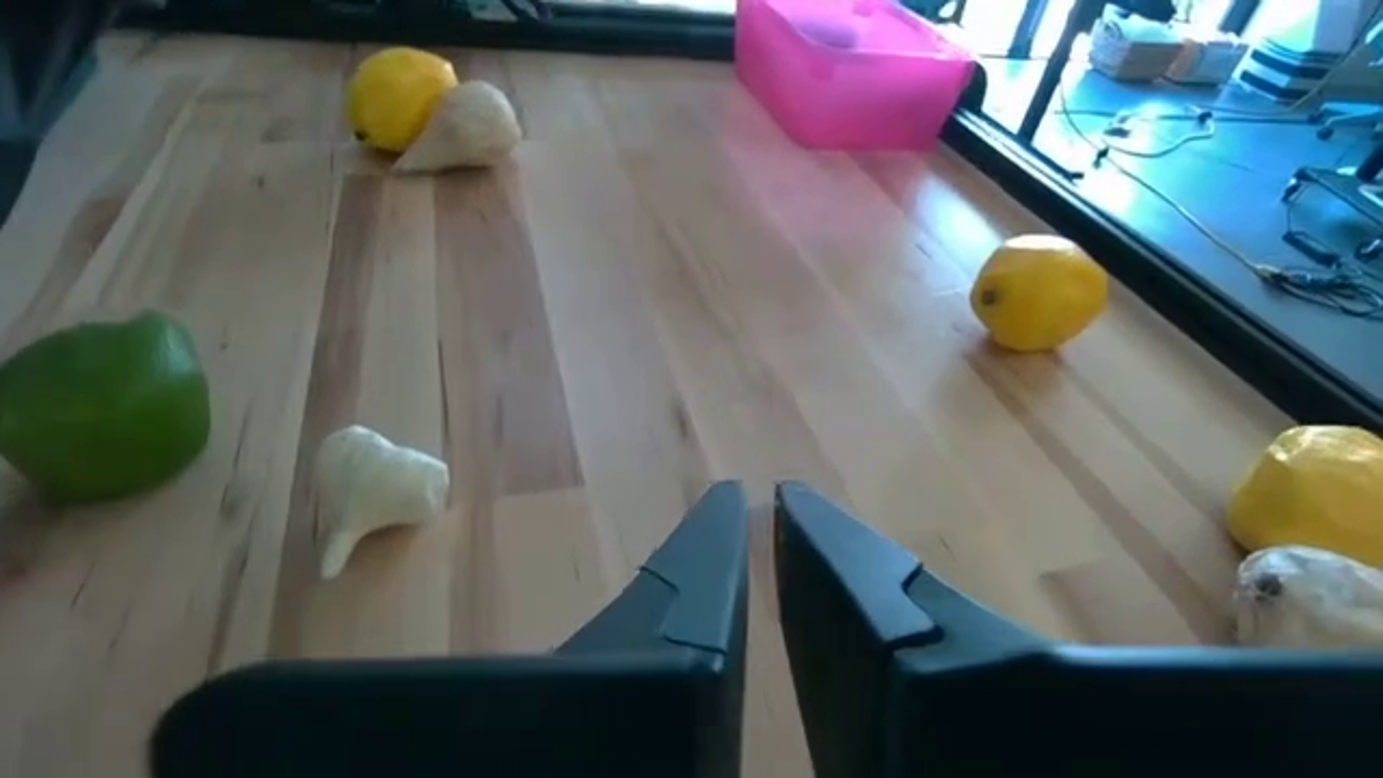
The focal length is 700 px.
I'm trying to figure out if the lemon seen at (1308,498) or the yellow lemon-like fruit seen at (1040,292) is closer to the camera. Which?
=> the lemon
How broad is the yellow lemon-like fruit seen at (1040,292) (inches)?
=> approximately 2.1 inches
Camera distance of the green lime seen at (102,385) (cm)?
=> approximately 18.3 centimeters
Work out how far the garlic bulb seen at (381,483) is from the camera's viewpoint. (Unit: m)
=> approximately 0.191 meters
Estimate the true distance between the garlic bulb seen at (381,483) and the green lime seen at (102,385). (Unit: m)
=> approximately 0.076 meters
